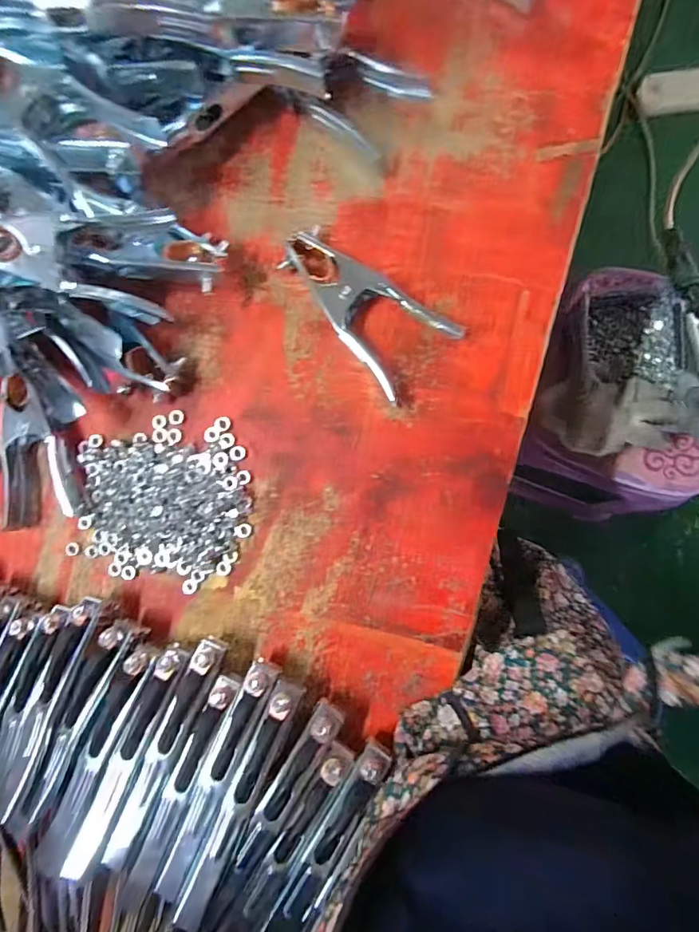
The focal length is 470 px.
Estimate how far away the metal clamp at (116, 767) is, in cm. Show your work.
Edge pixels: (177, 645), (72, 883)
Real size ≈ 20.2 cm
Size in the image = √((177 − 72)² + (883 − 645)²) = 260 px
Distance = focal length × real size ÷ size in the image = 470 × 20.2 ÷ 260 = 36.5 cm
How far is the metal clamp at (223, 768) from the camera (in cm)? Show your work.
Edge pixels: (267, 663), (161, 897)
Real size ≈ 19.4 cm
Size in the image = √((267 − 161)² + (897 − 663)²) = 257 px
Distance = focal length × real size ÷ size in the image = 470 × 19.4 ÷ 257 = 35.5 cm
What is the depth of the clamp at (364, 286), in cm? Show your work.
Edge pixels: (293, 234), (396, 407)
Real size ≈ 16.8 cm
Size in the image = √((396 − 293)² + (407 − 234)²) = 201 px
Distance = focal length × real size ÷ size in the image = 470 × 16.8 ÷ 201 = 39.3 cm
